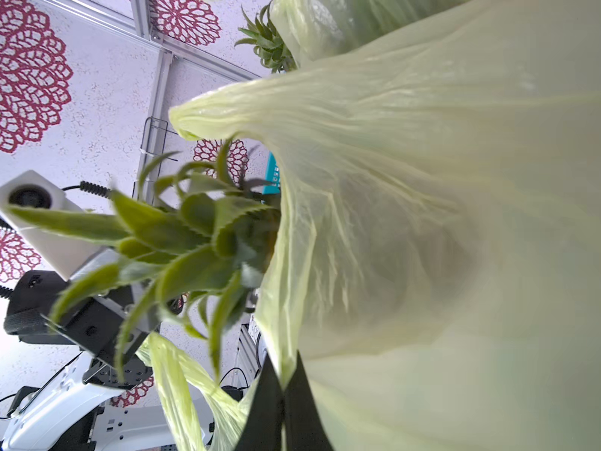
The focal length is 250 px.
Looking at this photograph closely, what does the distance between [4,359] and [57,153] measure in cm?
49.1

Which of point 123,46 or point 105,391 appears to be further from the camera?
point 123,46

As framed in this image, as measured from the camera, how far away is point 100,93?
1.988 ft

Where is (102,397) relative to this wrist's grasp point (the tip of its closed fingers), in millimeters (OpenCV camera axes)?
(-235, 145, 197)

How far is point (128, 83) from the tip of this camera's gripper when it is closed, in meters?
0.807

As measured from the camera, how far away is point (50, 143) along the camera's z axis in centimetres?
57.0

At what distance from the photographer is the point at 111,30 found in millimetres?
601

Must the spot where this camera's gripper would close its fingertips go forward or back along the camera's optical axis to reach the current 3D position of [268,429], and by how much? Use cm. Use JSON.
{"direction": "back", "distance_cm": 3.5}

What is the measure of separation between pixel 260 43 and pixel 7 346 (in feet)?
2.874

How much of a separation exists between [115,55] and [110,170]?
0.275 m

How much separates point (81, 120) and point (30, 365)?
595mm

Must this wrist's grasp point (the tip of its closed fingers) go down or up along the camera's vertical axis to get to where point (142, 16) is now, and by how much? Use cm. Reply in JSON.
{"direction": "up", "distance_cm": 49.3}

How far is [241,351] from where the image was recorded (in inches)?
32.10

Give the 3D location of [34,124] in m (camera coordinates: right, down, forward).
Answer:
(-0.636, -0.224, 0.552)

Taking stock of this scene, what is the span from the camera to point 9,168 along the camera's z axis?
1.773 feet

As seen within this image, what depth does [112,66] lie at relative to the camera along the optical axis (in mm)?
612

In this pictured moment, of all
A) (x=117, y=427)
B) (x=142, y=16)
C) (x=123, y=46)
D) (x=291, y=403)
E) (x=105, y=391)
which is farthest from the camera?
(x=123, y=46)

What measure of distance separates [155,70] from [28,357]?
0.764 metres

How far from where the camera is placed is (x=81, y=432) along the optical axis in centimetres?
36.4

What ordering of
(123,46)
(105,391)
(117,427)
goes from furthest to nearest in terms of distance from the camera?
1. (123,46)
2. (117,427)
3. (105,391)

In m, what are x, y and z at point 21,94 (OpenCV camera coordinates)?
(-0.650, -0.283, 0.536)

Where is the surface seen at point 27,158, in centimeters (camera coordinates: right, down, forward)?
(-65.4, -14.8, 55.4)

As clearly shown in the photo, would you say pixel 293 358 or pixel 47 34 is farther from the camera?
pixel 47 34

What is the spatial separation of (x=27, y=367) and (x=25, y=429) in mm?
478

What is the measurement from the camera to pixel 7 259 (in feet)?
1.825

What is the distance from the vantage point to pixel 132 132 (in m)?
0.649

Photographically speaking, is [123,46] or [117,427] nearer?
[117,427]
